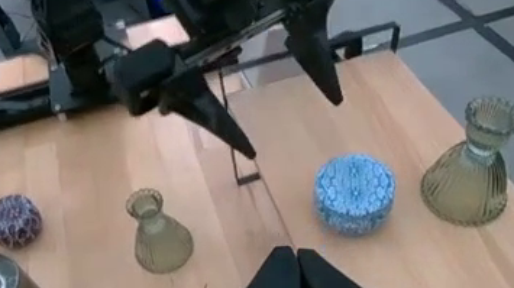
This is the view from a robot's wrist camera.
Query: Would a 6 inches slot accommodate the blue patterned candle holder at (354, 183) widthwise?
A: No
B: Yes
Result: B
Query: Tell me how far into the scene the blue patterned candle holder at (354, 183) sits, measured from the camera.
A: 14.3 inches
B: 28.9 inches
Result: A
